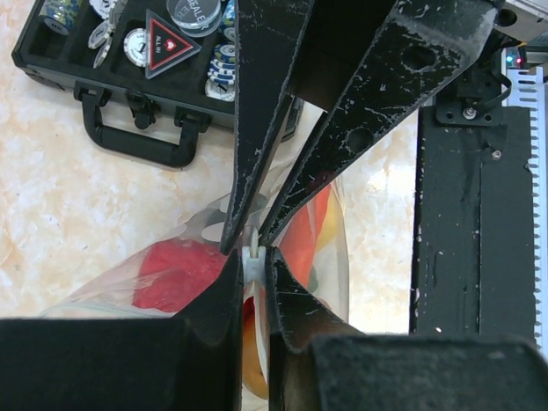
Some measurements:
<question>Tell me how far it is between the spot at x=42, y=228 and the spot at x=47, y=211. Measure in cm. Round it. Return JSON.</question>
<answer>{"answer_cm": 2}</answer>
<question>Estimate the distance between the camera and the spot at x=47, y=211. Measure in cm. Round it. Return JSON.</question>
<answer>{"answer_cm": 43}</answer>
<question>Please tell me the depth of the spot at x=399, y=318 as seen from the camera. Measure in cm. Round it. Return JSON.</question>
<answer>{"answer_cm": 40}</answer>
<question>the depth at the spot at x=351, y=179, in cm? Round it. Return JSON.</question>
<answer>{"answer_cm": 43}</answer>
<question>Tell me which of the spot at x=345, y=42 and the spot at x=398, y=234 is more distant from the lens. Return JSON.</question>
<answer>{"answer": "spot at x=398, y=234"}</answer>
